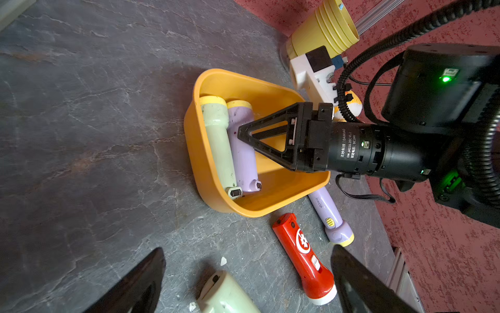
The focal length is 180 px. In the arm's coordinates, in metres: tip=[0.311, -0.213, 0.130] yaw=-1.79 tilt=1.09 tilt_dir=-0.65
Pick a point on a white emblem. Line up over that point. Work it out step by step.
White emblem: pixel (303, 249)
Where the gripper would land: (174, 252)
Gap right in the picture ≈ 0.170 m
Gap up in the picture ≈ 0.002 m
Picture right, in the arm's axes = (cos(yaw), sin(yaw)) = (cos(-1.79), sin(-1.79)) = (-0.217, -0.976)
Picture up, in the arm's axes = (-sin(yaw), cos(yaw)) = (0.976, -0.217)
Move = gap right · picture right + gap up · picture up = 0.170 · (-0.217, -0.976) + 0.002 · (0.976, -0.217) = (-0.035, -0.166) m
Goal = tip + move = (0.311, -0.213) + (-0.035, -0.166) = (0.276, -0.379) m
Distance to move = √((-0.035)² + (-0.166)²) = 0.170 m
Lined up before moving (within 0.02 m)? 0.170 ≥ 0.02, so no
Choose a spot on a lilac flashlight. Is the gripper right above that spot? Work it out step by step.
Lilac flashlight: pixel (242, 154)
Where the gripper would land: (174, 252)
Gap right in the picture ≈ 0.053 m
Gap up in the picture ≈ 0.105 m
Picture right, in the arm's axes = (cos(yaw), sin(yaw)) = (cos(-1.79), sin(-1.79)) = (-0.217, -0.976)
Picture up, in the arm's axes = (-sin(yaw), cos(yaw)) = (0.976, -0.217)
Move = gap right · picture right + gap up · picture up = 0.053 · (-0.217, -0.976) + 0.105 · (0.976, -0.217) = (0.091, -0.075) m
Goal = tip + move = (0.311, -0.213) + (0.091, -0.075) = (0.402, -0.288) m
Distance to move = √(0.091² + (-0.075)²) = 0.118 m
Lined up (within 0.02 m)? 0.118 ≥ 0.02, so no
